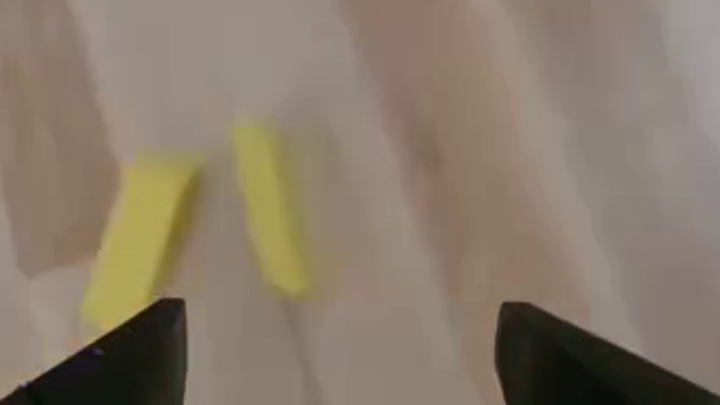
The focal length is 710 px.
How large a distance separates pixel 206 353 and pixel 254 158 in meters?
0.06

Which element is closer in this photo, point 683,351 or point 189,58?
point 683,351

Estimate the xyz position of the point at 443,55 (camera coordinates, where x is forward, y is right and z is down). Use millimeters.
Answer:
(218, 24, -44)

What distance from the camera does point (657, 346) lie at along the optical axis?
0.20 m

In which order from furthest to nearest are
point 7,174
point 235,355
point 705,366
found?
point 7,174, point 235,355, point 705,366

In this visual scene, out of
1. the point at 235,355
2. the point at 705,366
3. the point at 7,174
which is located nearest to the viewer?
the point at 705,366

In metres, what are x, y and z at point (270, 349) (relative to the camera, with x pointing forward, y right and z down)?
(0.218, -0.028, 0.045)

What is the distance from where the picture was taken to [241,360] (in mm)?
219

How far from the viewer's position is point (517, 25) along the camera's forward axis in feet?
0.70

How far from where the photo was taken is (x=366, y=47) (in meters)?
0.22

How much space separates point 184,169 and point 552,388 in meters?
0.16

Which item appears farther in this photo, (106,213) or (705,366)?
(106,213)

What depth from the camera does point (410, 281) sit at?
0.696ft

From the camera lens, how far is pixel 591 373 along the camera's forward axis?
0.271 ft

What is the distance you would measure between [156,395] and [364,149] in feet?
0.47

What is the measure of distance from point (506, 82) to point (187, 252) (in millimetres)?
112

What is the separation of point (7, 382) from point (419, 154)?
161 mm

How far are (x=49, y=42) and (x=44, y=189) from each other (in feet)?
0.18

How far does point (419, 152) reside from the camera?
0.22 meters

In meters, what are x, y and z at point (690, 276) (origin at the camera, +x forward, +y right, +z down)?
(0.199, 0.086, 0.020)

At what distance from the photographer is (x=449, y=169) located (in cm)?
21.4

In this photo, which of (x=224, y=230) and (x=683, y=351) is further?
(x=224, y=230)

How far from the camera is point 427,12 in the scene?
22.0cm
